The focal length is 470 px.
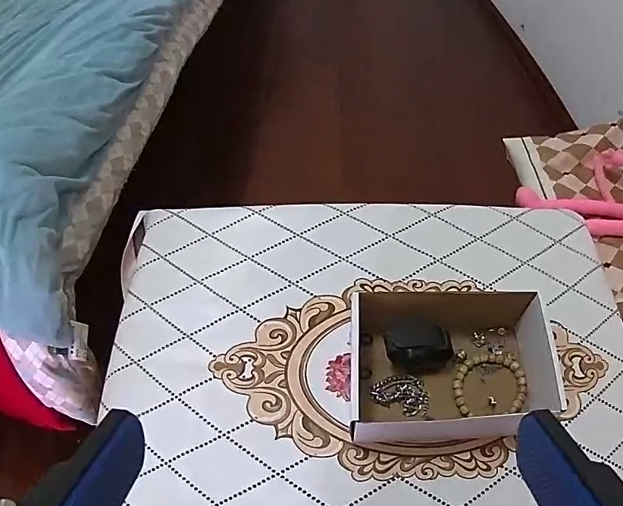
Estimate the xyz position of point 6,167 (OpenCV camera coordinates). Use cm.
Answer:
(-35.8, -10.5, 45.5)

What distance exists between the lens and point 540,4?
1.373 metres

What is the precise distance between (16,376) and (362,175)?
0.992 meters

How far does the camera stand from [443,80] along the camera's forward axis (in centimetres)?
155.7

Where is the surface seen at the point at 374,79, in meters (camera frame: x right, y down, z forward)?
(0.217, -0.616, 1.561)

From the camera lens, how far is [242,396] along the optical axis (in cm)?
43.5

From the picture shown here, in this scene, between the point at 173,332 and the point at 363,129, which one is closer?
the point at 173,332

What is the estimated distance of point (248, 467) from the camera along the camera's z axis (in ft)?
1.282

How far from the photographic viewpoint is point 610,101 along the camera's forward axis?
104.2 centimetres

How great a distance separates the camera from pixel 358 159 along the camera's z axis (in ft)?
4.282

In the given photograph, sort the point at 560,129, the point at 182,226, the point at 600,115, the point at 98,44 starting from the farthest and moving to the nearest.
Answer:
the point at 560,129, the point at 600,115, the point at 98,44, the point at 182,226

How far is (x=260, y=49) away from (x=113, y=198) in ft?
4.222

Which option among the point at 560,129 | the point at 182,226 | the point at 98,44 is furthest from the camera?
the point at 560,129

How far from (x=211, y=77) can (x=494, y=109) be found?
3.351ft

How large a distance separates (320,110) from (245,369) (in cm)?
115.8

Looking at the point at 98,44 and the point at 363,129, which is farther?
the point at 363,129

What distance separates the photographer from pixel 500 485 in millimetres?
363

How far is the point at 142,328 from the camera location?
1.592 ft

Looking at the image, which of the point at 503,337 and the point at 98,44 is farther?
the point at 98,44

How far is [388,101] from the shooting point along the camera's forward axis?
4.860 feet

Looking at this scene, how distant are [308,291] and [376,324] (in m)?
0.088

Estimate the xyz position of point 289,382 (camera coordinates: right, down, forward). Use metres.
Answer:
(-0.021, 0.126, 0.442)

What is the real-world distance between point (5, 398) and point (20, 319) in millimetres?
250
